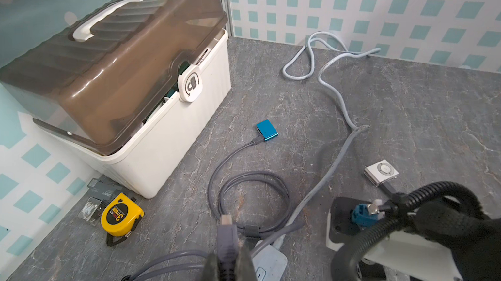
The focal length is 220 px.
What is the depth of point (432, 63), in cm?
52.8
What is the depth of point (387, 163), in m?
0.352
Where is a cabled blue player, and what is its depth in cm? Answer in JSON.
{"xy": [267, 130], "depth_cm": 42.9}
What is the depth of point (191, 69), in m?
0.336
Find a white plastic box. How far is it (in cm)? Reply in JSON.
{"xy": [174, 143], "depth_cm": 37.9}
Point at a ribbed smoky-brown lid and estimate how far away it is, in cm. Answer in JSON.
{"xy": [119, 55], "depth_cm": 26.1}
